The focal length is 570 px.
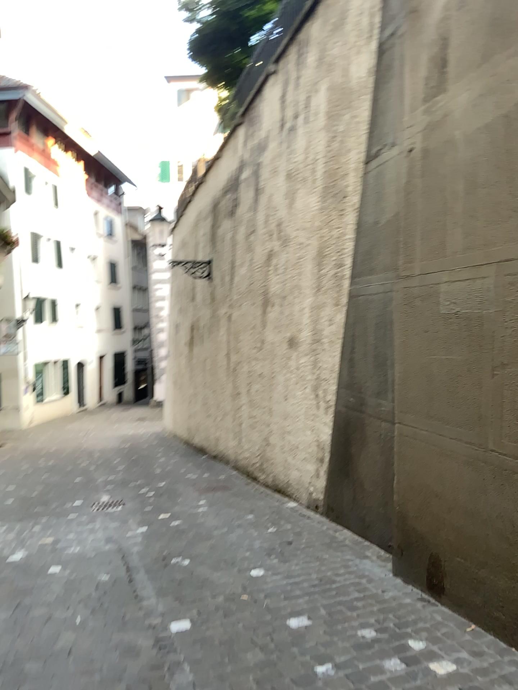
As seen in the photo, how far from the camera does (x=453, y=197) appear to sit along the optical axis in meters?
2.93

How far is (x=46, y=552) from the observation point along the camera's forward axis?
186 inches

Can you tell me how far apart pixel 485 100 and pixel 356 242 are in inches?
69.9

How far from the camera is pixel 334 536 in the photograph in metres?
4.59

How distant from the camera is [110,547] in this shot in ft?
15.7

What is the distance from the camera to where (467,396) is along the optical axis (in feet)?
9.36

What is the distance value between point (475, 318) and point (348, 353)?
1807 mm

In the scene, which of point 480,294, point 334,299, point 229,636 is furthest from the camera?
point 334,299

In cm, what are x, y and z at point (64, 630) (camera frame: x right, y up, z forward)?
(-107, -163, 318)

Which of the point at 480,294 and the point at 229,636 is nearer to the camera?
the point at 480,294

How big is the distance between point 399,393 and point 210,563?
1.93 meters

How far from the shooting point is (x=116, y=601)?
142 inches

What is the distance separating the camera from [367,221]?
415 centimetres

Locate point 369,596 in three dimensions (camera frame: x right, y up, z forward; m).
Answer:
(0.65, -1.51, 3.34)

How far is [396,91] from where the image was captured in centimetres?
356

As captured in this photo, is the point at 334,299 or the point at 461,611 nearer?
the point at 461,611

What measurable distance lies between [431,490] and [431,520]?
16cm

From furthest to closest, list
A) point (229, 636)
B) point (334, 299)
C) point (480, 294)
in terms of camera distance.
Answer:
point (334, 299) > point (229, 636) > point (480, 294)

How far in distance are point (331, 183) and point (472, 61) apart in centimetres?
220

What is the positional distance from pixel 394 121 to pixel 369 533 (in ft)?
9.32

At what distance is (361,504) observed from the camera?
430 cm

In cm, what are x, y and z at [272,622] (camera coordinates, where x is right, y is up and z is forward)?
(8, -154, 310)
